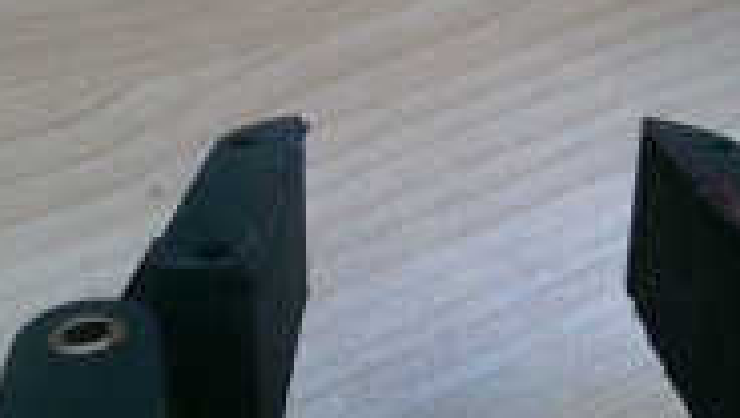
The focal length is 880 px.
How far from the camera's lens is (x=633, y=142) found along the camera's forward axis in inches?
6.44

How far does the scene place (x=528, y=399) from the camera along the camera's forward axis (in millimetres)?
133

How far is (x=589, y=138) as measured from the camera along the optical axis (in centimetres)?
16.4

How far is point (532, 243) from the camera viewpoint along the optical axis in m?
0.15

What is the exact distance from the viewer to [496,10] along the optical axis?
18.4 centimetres

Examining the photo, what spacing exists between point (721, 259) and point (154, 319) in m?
0.05

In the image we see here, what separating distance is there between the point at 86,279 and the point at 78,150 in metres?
0.03

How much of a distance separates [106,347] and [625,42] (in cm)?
14.2

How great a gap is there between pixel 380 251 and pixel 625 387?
4.4 centimetres

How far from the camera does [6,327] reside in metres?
0.14

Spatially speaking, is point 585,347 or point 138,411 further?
point 585,347

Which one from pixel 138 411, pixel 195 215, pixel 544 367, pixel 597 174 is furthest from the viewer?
pixel 597 174

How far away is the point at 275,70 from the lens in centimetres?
17.1

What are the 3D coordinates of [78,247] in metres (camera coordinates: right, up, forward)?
(-0.048, -0.006, 0.146)

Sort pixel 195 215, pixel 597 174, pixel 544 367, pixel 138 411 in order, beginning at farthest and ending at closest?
pixel 597 174
pixel 544 367
pixel 195 215
pixel 138 411

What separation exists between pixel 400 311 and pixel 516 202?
0.100ft

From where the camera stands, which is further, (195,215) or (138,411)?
(195,215)

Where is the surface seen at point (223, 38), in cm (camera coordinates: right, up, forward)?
(-3.0, 3.5, 17.6)

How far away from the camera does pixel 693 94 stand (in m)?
0.17

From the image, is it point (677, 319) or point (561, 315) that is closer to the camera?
point (677, 319)

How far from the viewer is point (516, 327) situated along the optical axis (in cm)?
14.0

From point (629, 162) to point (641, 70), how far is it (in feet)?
0.08

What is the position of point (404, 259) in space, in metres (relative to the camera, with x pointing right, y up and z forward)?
(0.006, -0.008, 0.147)
